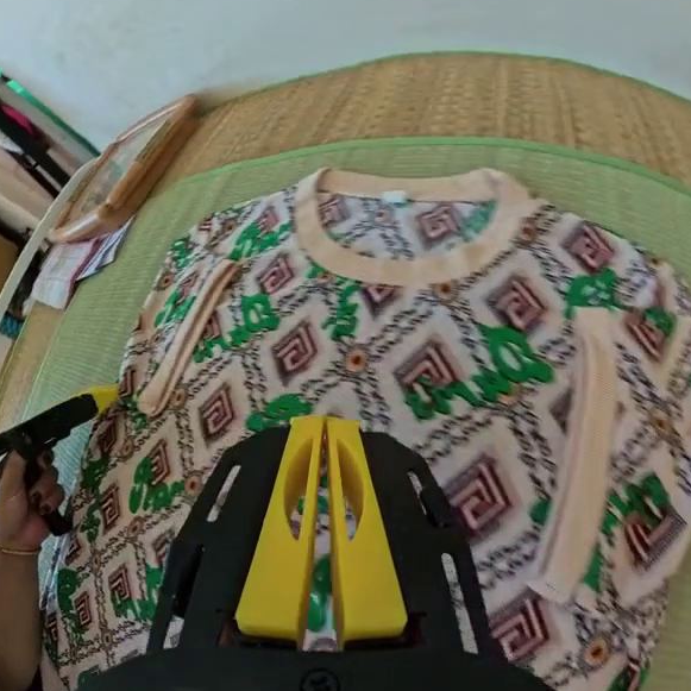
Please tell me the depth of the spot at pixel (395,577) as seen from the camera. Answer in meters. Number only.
0.058
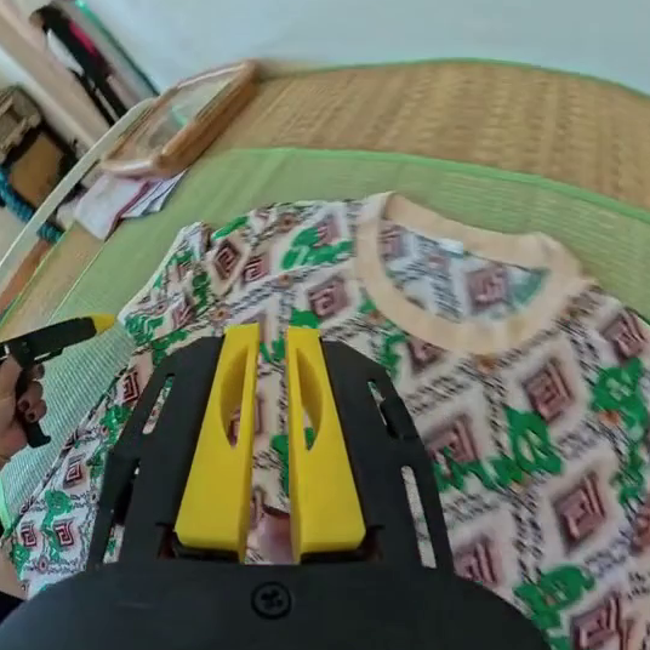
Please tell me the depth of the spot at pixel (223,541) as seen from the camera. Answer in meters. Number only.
0.055
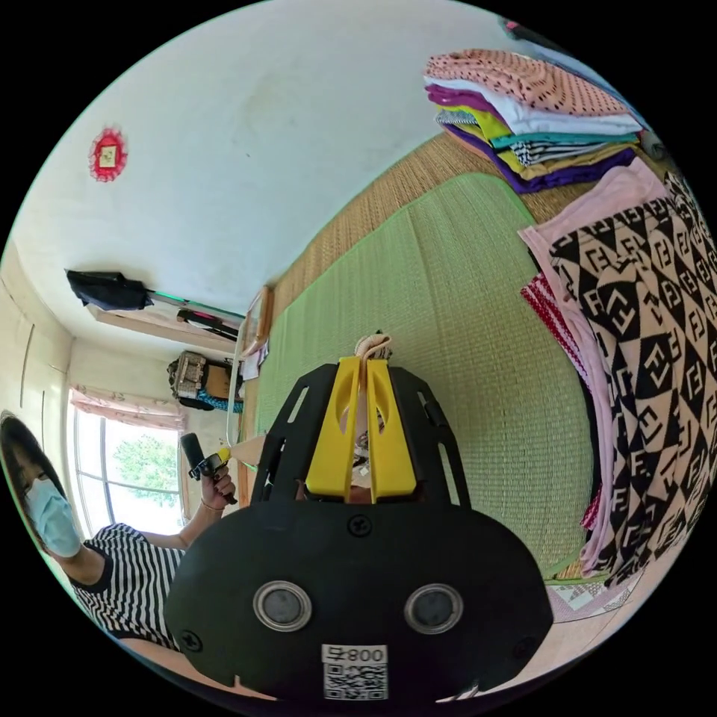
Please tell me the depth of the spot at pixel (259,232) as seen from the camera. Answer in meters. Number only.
0.742
